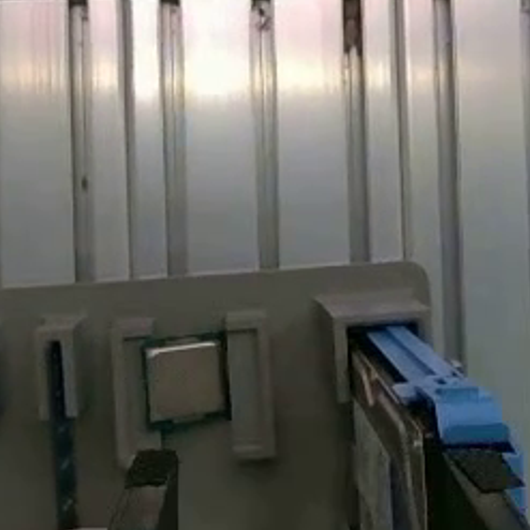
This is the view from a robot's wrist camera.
(1) If the image were rotated 180 degrees, which side would the disk be on, right or left?
A) right
B) left
Solution: B
(2) Moving the disk away from the photo's centre by pulling: which side is the puller on, left or right?
A) left
B) right
Solution: B
(3) Would the NumPy slice img[:, img.shape[1] // 2:] include the square silver chip at (181, 383)?
A) no
B) yes
Solution: A
(4) If the true camera distance of the disk were mistakenly recorded as the distance of the square silver chip at (181, 383), would the recorded value for the square silver chip at (181, 383) be too high or too low?
A) too high
B) too low
Solution: B
(5) Which direction should the square silver chip at (181, 383) be pushed, toward the camera or away from the camera, so it ends up the same distance from the lens as the disk?
A) away from the camera
B) toward the camera
Solution: B
(6) To slide the square silver chip at (181, 383) toward the centre of the photo, which side of it should you push on, left or right?
A) right
B) left
Solution: B
